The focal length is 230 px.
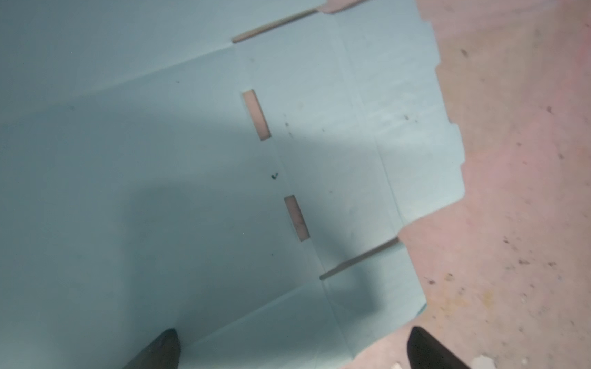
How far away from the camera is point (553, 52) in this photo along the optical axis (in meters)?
0.138

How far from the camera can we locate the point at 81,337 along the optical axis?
3.37 inches

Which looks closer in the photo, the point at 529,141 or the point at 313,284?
the point at 313,284

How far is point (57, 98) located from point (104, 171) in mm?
29

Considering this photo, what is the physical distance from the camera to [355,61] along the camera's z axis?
113 mm

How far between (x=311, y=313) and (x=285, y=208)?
48mm

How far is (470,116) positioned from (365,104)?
0.060 meters

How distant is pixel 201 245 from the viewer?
3.78 inches

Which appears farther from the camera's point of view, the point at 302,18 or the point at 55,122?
the point at 302,18

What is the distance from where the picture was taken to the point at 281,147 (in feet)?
0.343

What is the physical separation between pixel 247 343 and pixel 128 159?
88mm

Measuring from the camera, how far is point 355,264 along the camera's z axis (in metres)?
0.110

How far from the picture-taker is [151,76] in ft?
0.310

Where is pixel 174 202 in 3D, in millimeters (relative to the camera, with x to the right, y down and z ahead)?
(-50, 7, 95)

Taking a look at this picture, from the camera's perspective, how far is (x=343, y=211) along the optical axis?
11.0 centimetres

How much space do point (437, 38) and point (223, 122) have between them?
0.112 meters

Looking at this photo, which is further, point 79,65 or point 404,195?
point 404,195

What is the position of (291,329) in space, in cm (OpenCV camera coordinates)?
(-0.2, 6.3, 10.3)

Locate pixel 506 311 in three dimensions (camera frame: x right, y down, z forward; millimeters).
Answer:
(120, 68, 129)

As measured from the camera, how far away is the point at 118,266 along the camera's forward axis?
0.293 ft

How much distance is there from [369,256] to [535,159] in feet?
0.365
